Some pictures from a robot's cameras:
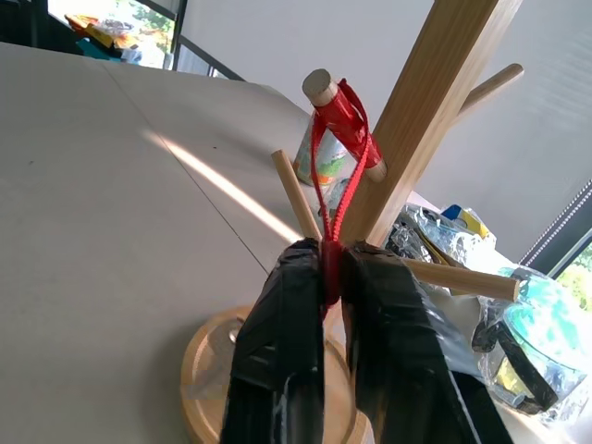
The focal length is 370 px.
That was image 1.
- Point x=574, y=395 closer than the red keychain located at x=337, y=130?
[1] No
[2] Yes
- [1] No
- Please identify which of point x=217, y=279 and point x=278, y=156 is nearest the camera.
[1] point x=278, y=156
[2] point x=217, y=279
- [1] point x=278, y=156
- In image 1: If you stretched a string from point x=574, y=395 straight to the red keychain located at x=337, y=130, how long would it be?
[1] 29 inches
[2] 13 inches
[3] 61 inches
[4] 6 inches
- [2] 13 inches
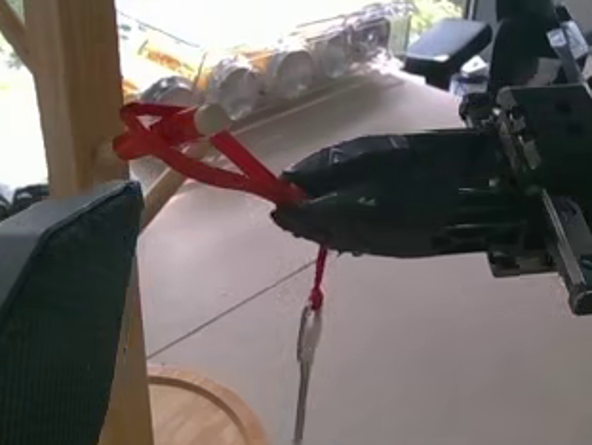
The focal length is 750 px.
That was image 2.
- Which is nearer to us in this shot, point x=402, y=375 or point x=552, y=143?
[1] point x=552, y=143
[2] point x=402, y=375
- [1] point x=552, y=143
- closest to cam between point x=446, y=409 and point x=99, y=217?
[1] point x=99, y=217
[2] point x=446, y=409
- [1] point x=99, y=217
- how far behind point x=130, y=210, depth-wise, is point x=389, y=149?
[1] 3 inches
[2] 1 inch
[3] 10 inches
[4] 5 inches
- [4] 5 inches
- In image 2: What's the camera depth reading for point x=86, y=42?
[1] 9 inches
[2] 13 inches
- [1] 9 inches
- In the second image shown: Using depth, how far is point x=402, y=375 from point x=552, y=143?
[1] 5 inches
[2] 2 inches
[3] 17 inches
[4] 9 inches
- [4] 9 inches
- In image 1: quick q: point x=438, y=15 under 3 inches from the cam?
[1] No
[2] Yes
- [1] No
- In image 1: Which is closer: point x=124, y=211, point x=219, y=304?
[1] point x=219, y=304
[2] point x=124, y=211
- [1] point x=219, y=304
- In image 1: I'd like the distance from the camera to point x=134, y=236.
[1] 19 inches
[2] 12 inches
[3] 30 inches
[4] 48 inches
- [2] 12 inches
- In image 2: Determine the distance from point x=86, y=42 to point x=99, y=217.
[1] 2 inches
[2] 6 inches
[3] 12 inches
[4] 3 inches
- [2] 6 inches
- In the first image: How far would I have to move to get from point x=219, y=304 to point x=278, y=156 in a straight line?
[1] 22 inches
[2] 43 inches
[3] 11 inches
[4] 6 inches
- [4] 6 inches
